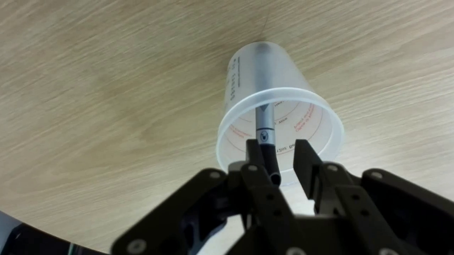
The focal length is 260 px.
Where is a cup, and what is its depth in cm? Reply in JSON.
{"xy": [244, 76], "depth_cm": 19.6}
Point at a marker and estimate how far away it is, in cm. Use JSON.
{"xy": [264, 124], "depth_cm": 19.9}
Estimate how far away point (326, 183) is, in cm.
11.6
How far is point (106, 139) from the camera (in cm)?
31.7
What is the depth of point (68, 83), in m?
0.263
